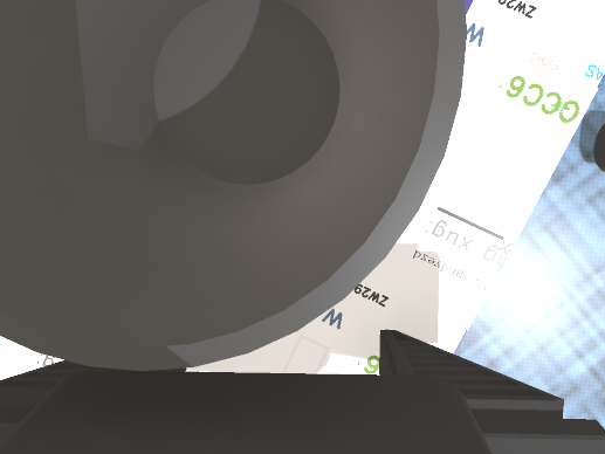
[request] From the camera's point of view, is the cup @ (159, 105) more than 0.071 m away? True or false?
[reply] true
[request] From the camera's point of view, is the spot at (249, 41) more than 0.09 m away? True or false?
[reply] true
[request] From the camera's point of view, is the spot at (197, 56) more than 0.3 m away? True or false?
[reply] false
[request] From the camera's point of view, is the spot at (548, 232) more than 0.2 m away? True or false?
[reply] false
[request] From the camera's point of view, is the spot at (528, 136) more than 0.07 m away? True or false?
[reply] true
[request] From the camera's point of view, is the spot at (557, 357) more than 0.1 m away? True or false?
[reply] true
